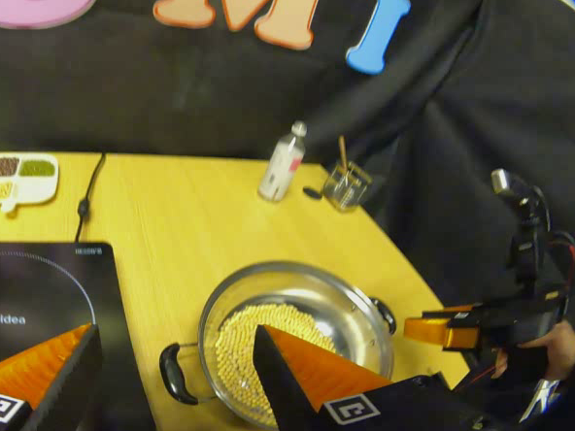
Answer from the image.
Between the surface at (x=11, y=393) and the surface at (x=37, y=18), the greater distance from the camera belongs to the surface at (x=37, y=18).
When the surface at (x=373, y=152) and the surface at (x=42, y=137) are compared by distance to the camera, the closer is the surface at (x=42, y=137).
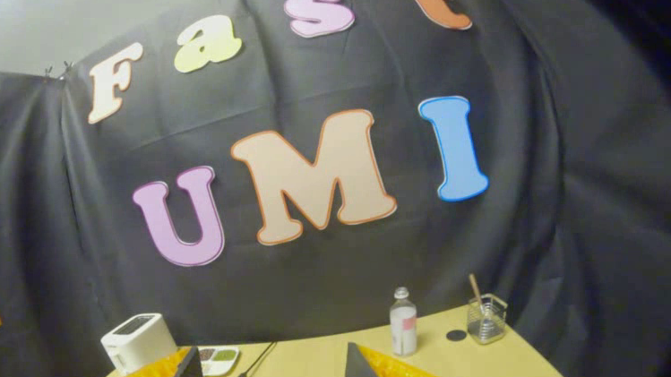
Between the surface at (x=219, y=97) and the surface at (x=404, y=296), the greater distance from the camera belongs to the surface at (x=219, y=97).
